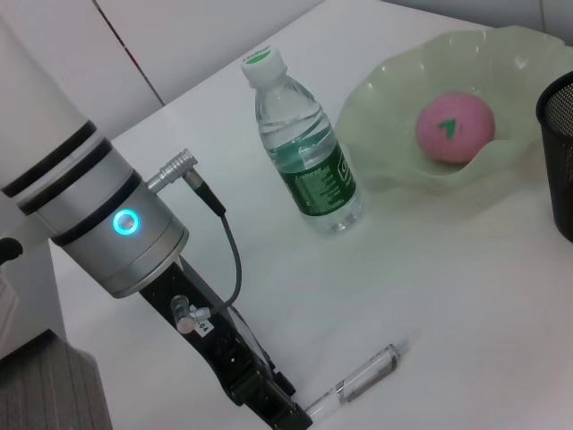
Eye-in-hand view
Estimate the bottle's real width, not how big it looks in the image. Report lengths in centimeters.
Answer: 5.9 centimeters.
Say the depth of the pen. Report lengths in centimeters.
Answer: 38.1 centimeters.
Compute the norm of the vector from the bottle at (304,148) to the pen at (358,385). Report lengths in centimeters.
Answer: 19.0 centimeters.
